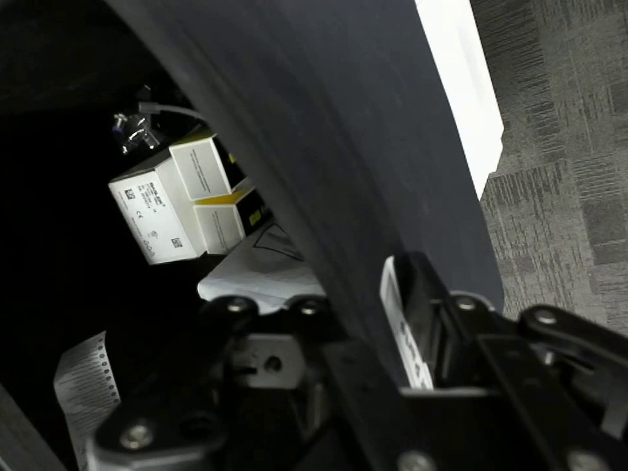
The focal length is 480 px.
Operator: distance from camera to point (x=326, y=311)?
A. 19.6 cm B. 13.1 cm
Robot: B
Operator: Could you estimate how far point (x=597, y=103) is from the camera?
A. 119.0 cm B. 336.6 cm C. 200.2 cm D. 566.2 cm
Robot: A
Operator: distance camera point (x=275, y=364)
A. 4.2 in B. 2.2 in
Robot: A
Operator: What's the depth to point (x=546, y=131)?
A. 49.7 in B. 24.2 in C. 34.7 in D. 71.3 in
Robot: A
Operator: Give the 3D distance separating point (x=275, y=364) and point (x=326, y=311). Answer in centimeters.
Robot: 3.0 cm
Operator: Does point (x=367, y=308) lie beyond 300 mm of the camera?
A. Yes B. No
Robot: B
